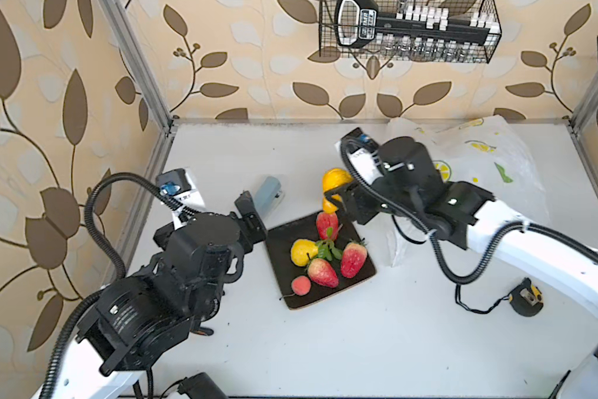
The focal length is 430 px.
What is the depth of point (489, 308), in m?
0.89
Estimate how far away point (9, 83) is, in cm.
71.9
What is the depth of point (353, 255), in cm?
91.2
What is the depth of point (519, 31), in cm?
104.1
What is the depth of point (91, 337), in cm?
42.8
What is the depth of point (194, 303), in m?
0.47
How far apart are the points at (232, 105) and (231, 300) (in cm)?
56.3
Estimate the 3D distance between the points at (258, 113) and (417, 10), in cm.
58.2
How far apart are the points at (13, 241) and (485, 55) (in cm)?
94.6
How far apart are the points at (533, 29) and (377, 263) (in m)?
0.66
